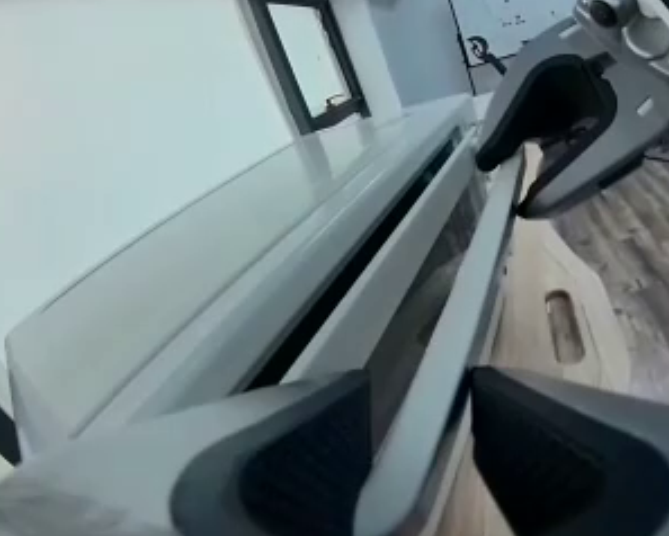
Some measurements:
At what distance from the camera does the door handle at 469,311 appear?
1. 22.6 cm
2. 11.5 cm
2
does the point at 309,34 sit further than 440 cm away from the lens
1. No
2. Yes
1
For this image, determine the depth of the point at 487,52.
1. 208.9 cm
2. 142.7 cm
1
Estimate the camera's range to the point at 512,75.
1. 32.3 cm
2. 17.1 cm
2
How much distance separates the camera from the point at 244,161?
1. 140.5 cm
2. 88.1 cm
1
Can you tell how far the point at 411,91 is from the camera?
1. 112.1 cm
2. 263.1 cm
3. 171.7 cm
2
